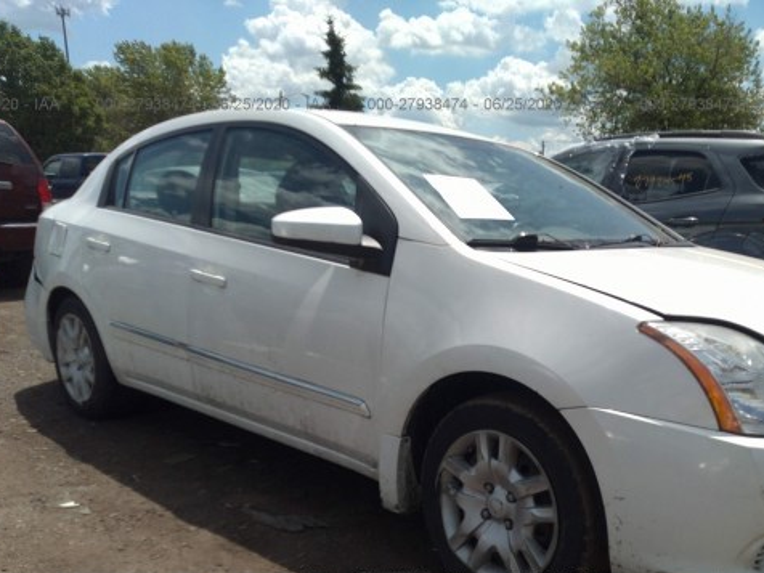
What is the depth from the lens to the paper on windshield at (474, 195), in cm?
310.0
